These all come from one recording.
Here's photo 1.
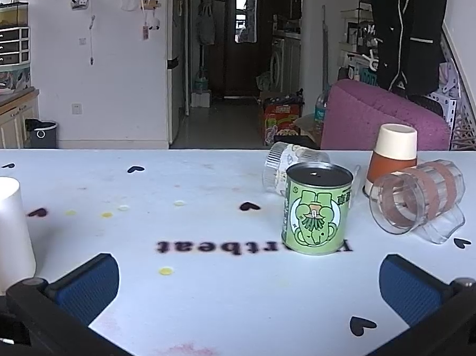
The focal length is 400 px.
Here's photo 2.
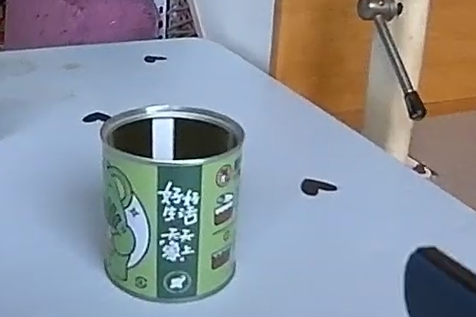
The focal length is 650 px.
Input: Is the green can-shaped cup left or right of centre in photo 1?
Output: right
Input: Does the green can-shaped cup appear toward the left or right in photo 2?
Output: left
